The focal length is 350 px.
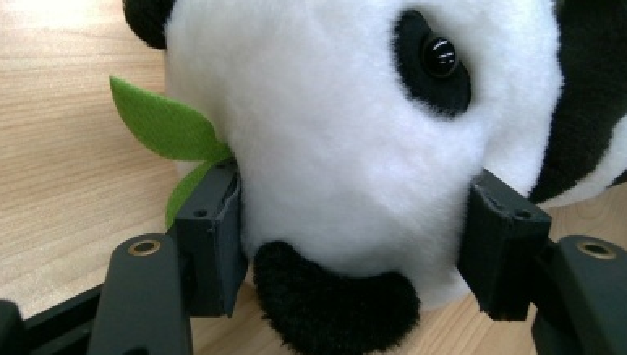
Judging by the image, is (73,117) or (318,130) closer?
(318,130)

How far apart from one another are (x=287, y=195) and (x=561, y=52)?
0.280 ft

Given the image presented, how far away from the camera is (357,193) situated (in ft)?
0.30

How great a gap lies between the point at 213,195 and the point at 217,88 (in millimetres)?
37

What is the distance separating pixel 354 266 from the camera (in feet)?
0.33

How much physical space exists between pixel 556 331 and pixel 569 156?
63 mm

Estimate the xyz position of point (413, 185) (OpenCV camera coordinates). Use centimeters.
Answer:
(2.6, 0.2, 9.2)

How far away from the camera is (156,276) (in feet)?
0.20

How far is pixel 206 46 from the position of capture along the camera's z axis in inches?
3.88

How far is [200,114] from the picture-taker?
107 millimetres

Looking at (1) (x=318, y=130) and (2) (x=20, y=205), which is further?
(2) (x=20, y=205)

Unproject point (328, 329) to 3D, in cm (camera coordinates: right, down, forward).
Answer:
(0.4, 3.9, 8.9)

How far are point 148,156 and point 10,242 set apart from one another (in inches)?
1.99

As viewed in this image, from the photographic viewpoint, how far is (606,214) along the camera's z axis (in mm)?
262

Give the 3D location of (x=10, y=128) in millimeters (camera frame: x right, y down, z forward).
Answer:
(-106, -17, 120)

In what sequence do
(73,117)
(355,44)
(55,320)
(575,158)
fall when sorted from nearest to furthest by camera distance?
(55,320), (355,44), (575,158), (73,117)

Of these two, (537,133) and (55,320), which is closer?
(55,320)

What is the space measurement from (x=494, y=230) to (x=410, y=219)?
0.02 metres

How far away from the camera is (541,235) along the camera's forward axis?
70 millimetres

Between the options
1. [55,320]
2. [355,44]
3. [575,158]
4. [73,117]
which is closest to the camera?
[55,320]

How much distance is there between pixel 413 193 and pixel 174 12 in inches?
3.43

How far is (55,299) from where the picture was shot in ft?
0.33

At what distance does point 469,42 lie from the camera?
0.09 meters
